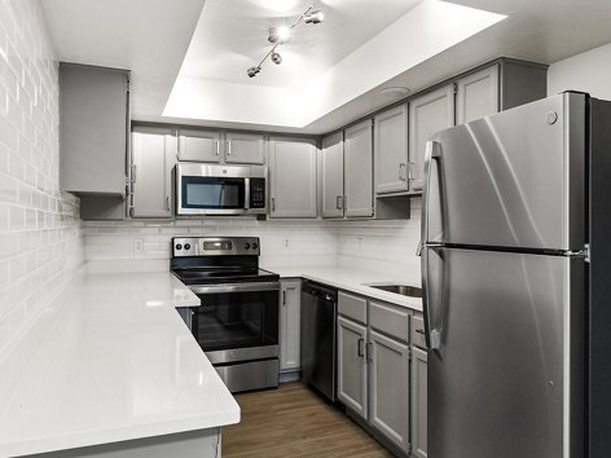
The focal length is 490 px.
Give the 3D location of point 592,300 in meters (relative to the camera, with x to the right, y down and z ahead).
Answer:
(0.87, 0.22, 1.46)

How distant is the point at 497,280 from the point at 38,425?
1.41 m

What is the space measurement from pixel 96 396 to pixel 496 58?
219 cm

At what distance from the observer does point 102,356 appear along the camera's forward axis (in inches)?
56.6

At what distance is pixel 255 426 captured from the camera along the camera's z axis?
123 inches

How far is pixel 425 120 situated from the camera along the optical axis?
283cm

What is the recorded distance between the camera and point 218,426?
105 centimetres

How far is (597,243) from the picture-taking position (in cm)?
147

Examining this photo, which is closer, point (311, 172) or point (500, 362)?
point (500, 362)

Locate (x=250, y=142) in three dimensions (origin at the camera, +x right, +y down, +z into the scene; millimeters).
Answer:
(-465, -729, 4157)

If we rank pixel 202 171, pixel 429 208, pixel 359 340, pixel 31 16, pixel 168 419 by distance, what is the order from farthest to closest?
pixel 202 171
pixel 359 340
pixel 429 208
pixel 31 16
pixel 168 419

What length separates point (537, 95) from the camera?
2.40m

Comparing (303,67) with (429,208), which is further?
(303,67)

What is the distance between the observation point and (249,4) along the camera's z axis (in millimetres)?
2486

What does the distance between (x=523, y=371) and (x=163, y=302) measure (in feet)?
5.30

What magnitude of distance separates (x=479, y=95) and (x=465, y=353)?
1297 mm

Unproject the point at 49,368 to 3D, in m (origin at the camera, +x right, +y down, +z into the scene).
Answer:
(-0.67, 0.37, 1.30)

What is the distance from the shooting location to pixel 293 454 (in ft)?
9.02

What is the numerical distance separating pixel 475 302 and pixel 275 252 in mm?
2882

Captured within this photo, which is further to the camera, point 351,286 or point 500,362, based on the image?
point 351,286

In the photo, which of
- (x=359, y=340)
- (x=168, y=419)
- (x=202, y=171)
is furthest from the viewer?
(x=202, y=171)

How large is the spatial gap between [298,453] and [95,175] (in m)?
1.87

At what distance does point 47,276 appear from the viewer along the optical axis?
192cm
